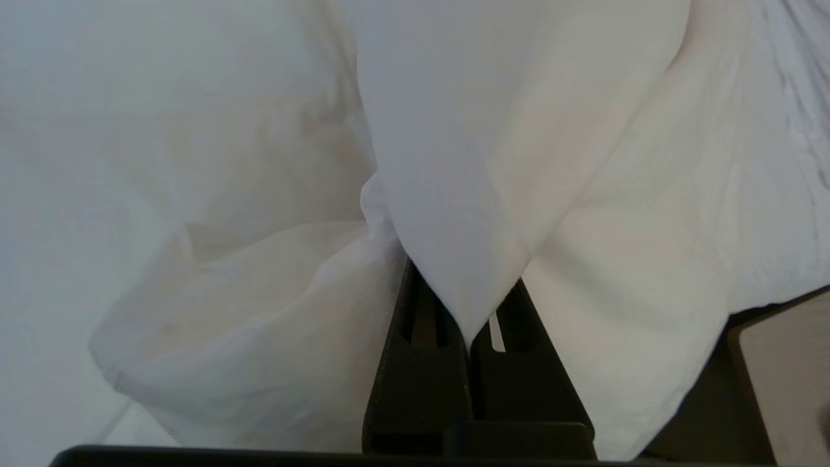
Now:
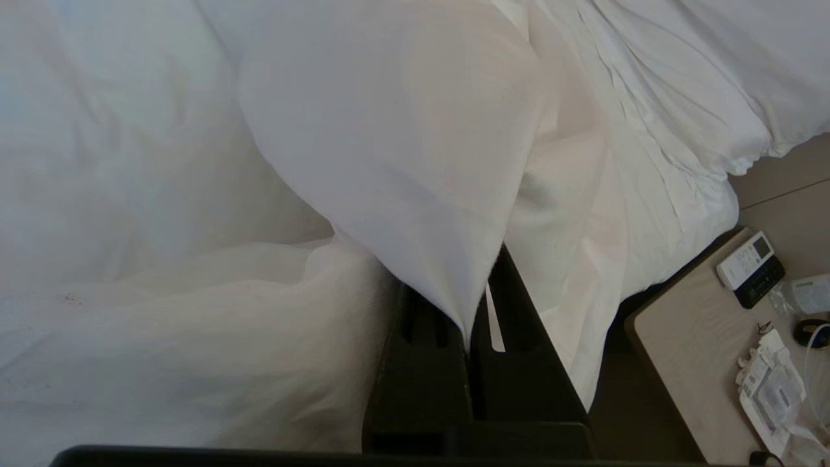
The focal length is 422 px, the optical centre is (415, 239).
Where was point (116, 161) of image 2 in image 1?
[363, 112]
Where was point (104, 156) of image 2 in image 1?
[356, 107]
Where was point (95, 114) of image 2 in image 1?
[352, 71]
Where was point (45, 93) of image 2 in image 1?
[321, 49]
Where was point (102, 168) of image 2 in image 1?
[353, 117]
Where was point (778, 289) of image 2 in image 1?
out of view
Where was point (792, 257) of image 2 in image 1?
out of view
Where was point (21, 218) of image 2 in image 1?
[303, 149]
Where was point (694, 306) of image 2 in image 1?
[808, 334]
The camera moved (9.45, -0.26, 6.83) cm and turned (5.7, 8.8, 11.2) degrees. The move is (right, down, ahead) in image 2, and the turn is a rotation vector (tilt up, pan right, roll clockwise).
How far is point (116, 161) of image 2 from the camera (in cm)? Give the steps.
Match in image 1: (363, 112)
Lens distortion: small
With the camera's turn undone = (363, 112) rotated by (-5.7, -8.8, -11.2) degrees = (278, 172)
Shift in x = 278 - 116 = 162 px
Pixels from centre = 278 - 415 = -137 px
Depth = (focal length · move right - pixels from centre · move ahead) / shift = (422 · 9.45 - (-137) · 6.83) / 162 = (3987.9 - (-935.71)) / 162 = 4923.61 / 162 = 30.4 cm
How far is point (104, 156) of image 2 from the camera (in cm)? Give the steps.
Match in image 1: (356, 107)
Lens distortion: small
With the camera's turn undone = (356, 107) rotated by (-5.7, -8.8, -11.2) degrees = (269, 168)
Shift in x = 269 - 104 = 165 px
Pixels from centre = 269 - 415 = -146 px
Depth = (focal length · move right - pixels from centre · move ahead) / shift = (422 · 9.45 - (-146) · 6.83) / 165 = (3987.9 - (-997.18)) / 165 = 4985.08 / 165 = 30.2 cm
